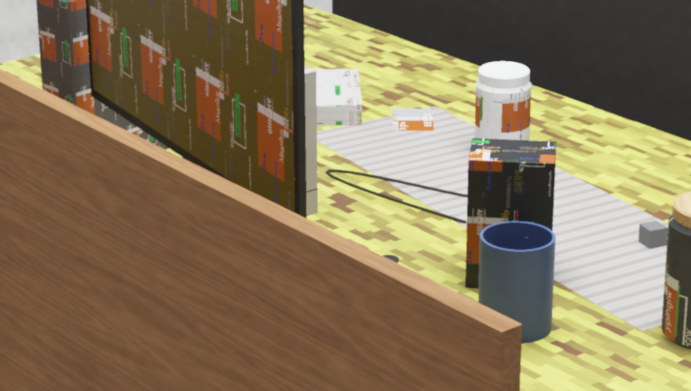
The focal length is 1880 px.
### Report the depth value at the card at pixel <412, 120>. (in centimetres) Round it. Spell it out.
Two hundred fifty centimetres

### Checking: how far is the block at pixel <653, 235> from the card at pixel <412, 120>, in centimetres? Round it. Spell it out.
Forty-nine centimetres

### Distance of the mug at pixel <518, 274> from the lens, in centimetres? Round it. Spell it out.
One hundred eighty-six centimetres

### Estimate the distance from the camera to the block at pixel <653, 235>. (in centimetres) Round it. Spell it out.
Two hundred ten centimetres

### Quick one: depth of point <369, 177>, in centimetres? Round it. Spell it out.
Two hundred thirty-one centimetres

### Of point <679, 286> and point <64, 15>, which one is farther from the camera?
Point <64, 15>

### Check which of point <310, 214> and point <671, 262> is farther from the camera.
Point <310, 214>

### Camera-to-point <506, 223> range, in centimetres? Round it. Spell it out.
One hundred ninety-two centimetres

